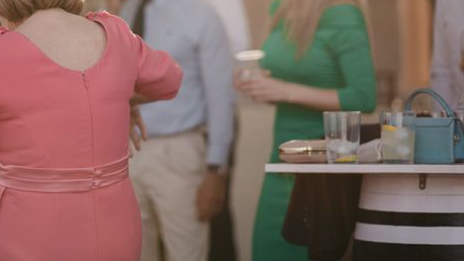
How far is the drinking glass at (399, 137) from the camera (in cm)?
416.2
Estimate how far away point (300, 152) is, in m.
4.316
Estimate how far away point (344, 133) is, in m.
4.219
